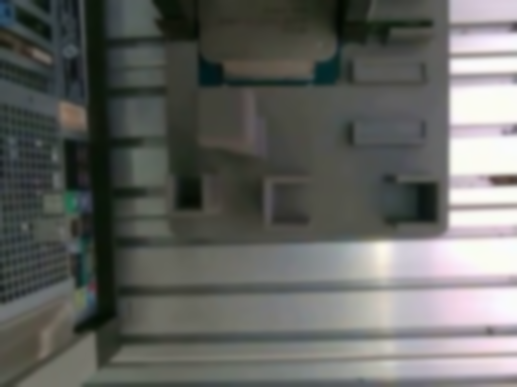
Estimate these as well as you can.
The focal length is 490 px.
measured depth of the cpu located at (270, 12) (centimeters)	14.5
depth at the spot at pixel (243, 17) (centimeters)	14.5
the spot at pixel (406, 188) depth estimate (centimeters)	36.8
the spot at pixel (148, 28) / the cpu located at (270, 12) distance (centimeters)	27.7
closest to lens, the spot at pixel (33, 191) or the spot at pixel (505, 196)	spot at pixel (33, 191)
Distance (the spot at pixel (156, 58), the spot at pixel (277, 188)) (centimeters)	14.3
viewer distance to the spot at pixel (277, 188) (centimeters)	37.7
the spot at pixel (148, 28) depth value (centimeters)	39.4
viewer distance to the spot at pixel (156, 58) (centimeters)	39.4
